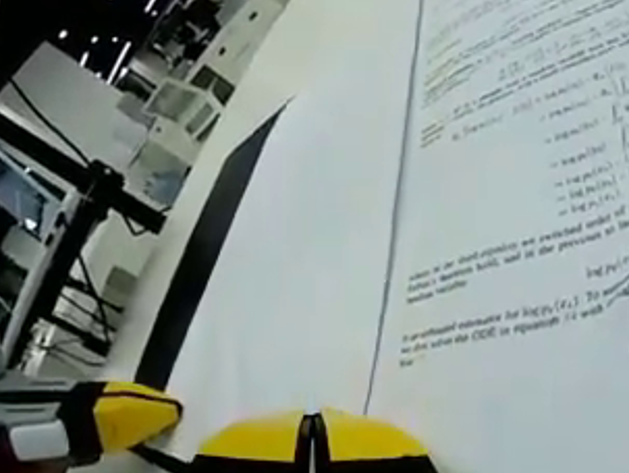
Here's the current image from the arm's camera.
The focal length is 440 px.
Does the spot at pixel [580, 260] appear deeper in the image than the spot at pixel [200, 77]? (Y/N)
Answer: N
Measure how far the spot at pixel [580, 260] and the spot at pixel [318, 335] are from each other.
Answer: 3.8 inches
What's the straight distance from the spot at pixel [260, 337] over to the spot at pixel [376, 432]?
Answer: 4.0 inches
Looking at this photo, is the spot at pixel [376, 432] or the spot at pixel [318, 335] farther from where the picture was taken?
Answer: the spot at pixel [318, 335]
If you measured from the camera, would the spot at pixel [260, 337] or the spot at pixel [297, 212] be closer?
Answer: the spot at pixel [260, 337]
